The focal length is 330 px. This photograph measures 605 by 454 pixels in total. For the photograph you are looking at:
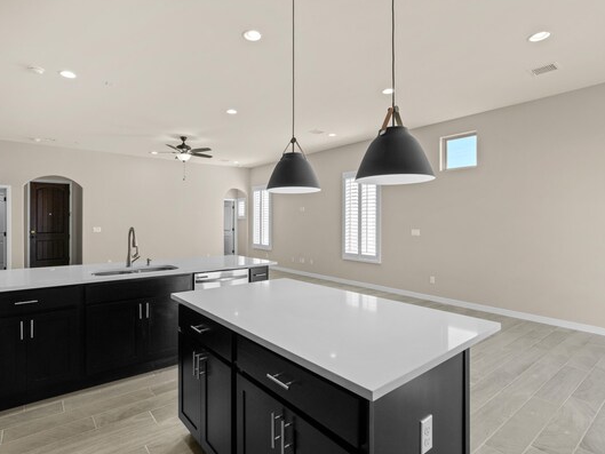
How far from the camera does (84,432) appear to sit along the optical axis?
2144 millimetres

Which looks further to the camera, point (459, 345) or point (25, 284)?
point (25, 284)

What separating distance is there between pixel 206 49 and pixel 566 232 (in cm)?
487

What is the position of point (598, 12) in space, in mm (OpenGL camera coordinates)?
(2347, 1713, -2771)

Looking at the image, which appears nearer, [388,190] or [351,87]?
[351,87]

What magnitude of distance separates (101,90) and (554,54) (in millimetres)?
5152

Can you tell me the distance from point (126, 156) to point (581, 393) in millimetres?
8983

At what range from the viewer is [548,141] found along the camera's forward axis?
15.1 ft

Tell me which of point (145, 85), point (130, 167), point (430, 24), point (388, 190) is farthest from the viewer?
point (130, 167)

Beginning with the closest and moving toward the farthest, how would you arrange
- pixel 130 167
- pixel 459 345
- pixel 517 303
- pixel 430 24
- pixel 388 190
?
1. pixel 459 345
2. pixel 430 24
3. pixel 517 303
4. pixel 388 190
5. pixel 130 167

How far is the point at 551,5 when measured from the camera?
8.72 feet

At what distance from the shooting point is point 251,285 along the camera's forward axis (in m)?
2.43

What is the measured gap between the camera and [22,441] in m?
2.03

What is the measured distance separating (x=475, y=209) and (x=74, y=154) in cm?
824

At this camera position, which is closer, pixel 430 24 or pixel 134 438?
pixel 134 438

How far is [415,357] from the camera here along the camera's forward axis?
3.99 ft

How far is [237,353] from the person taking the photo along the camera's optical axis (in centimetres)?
156

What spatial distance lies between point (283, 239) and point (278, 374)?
7.69m

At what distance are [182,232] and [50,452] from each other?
24.2 ft

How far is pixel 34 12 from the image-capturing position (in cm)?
254

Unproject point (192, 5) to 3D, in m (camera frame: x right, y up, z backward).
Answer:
(-0.87, 1.74, -2.54)

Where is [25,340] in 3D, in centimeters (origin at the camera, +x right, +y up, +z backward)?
(-205, -84, -235)

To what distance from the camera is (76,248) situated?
792 cm
